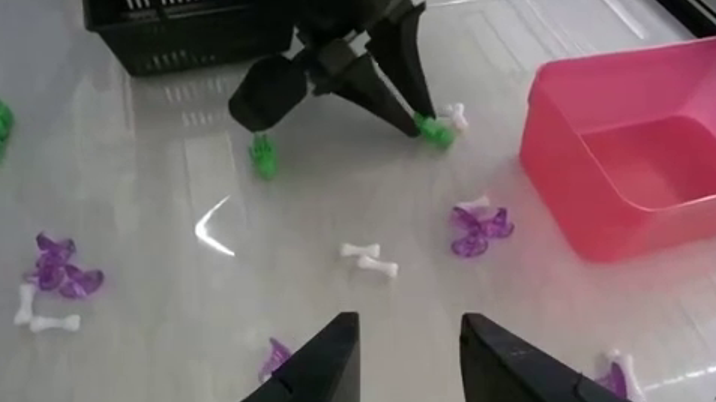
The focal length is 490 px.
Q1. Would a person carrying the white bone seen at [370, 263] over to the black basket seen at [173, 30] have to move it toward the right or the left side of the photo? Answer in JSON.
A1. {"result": "left"}

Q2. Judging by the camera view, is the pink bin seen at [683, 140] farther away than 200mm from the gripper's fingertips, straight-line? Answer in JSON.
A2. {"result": true}

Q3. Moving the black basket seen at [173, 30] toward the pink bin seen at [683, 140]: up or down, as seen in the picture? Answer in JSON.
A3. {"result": "down"}

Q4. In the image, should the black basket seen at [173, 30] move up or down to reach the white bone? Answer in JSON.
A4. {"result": "down"}

